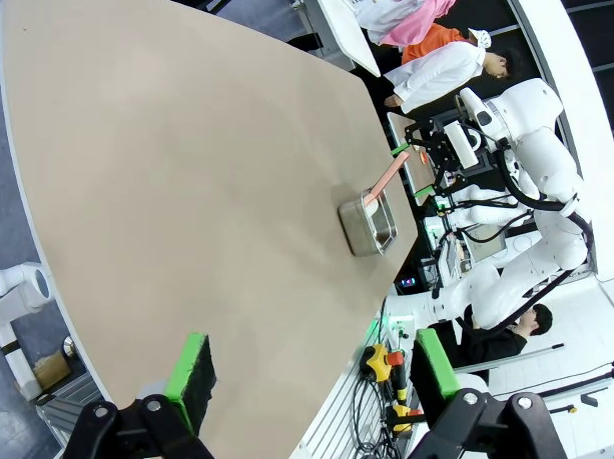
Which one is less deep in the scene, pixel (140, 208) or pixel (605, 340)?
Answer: Pixel (140, 208).
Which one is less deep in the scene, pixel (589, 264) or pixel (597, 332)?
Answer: Pixel (597, 332).
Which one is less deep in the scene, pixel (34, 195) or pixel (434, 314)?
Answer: Pixel (34, 195).
